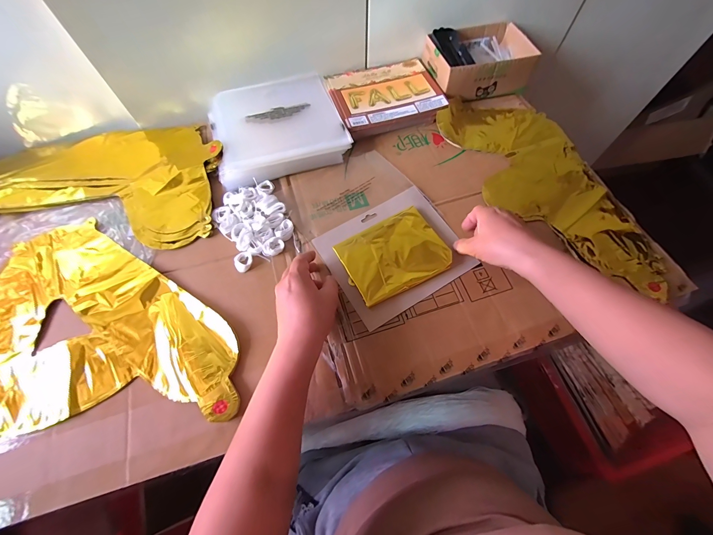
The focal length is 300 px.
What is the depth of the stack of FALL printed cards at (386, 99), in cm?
58.1
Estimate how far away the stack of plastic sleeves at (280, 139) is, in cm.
54.2
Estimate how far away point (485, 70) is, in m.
0.560
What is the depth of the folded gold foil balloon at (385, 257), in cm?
43.4
